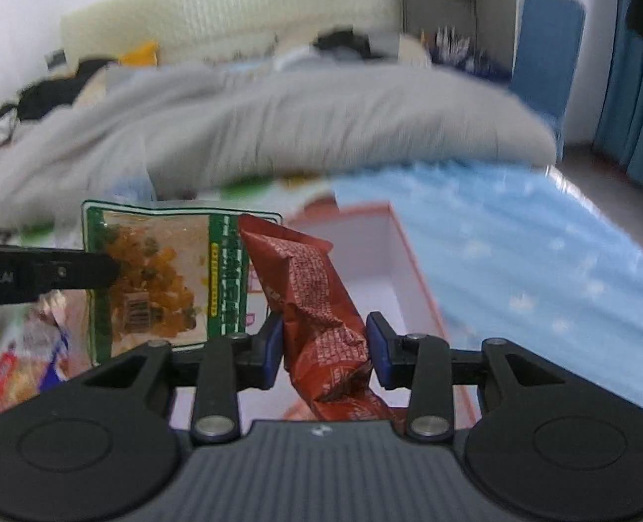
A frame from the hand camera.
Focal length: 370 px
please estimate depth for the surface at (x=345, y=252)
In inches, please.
Its depth is about 17 in.
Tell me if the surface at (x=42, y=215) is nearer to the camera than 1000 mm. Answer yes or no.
Yes.
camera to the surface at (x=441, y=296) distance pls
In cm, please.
That's 44 cm.
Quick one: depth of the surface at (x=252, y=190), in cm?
The depth is 67 cm.
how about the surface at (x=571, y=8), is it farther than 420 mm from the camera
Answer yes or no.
Yes.
